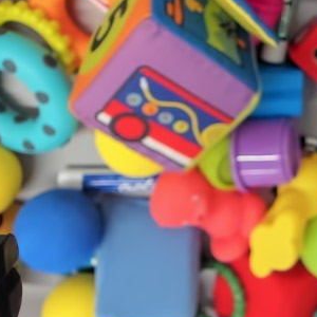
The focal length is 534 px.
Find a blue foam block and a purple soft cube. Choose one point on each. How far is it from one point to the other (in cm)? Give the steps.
Blue foam block: at (147, 265), depth ≈ 40.8 cm
Purple soft cube: at (170, 57), depth ≈ 27.6 cm
Offset in the image plane ≈ 15.0 cm
Depth offset = 40.8 - 27.6 = 13.2 cm
Total distance = √(offset in the image plane² + depth offset²) = √(15.0² + 13.2²) = 20.0 cm
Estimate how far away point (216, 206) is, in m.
0.391
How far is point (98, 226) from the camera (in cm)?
40.8
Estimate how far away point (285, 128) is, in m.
0.368
